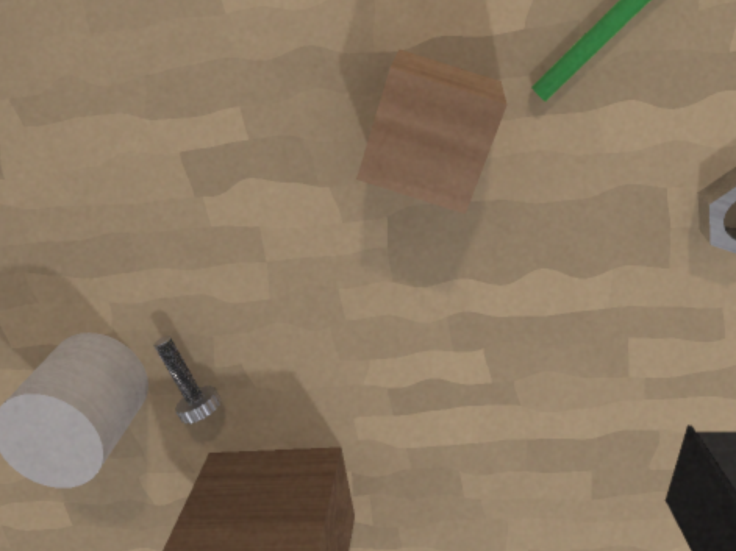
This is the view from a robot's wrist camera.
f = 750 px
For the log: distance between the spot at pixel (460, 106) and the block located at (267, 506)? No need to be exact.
5 in
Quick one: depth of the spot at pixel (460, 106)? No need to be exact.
7 in
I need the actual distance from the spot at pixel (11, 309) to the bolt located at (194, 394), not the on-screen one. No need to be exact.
3 in
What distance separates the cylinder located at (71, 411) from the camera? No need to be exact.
8 in
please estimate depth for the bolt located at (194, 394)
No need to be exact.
9 in
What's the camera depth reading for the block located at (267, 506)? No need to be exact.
9 in
